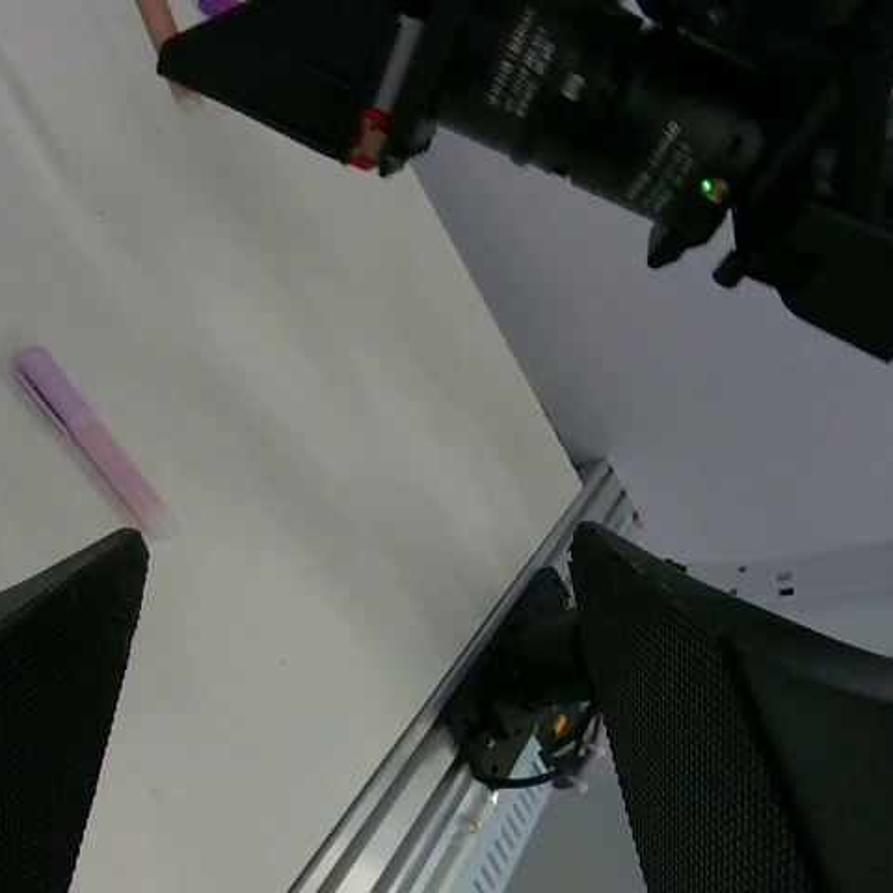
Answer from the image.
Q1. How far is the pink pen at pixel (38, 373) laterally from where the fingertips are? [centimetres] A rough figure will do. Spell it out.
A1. left by sixteen centimetres

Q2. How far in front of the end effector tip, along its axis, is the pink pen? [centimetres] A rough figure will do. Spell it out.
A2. eighteen centimetres

